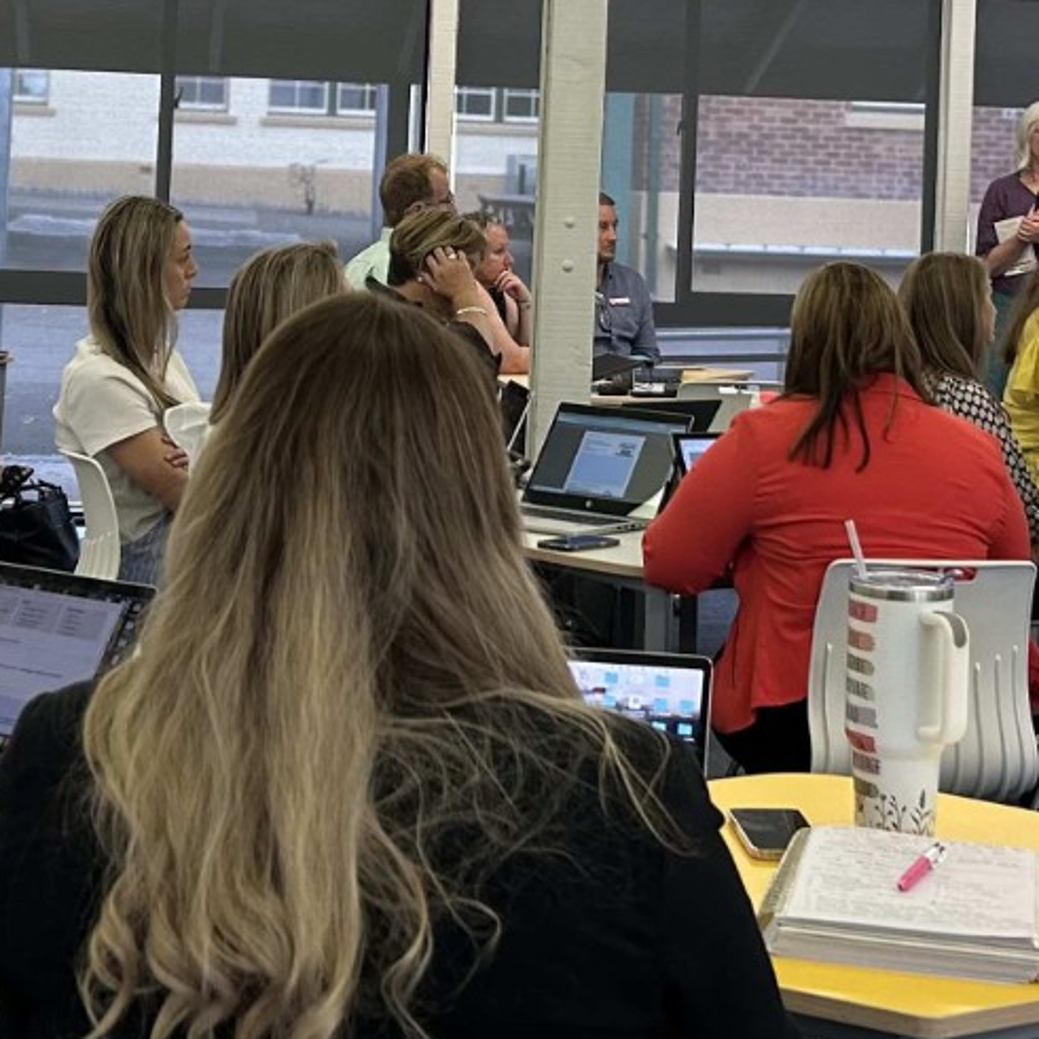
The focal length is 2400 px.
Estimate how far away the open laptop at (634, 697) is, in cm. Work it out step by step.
Edge pixels: (571, 668), (710, 668)
Actual size: about 14.8 cm
Apparent size = 710 - 571 = 139 px
Depth = focal length * actual size / apparent size = 2400 * 14.8 / 139 = 255.5 cm
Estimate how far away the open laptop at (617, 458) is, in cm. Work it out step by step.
Edge pixels: (523, 475), (673, 475)
Actual size: about 32.3 cm
Apparent size = 673 - 523 = 150 px
Depth = focal length * actual size / apparent size = 2400 * 32.3 / 150 = 516.8 cm
